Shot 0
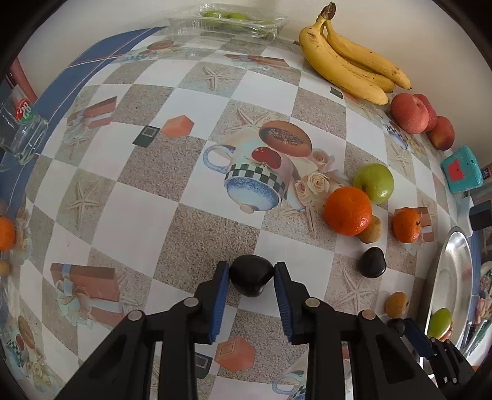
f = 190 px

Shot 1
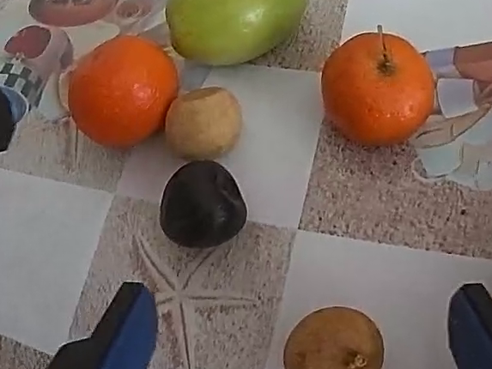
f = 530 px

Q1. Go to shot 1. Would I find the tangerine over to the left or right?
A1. left

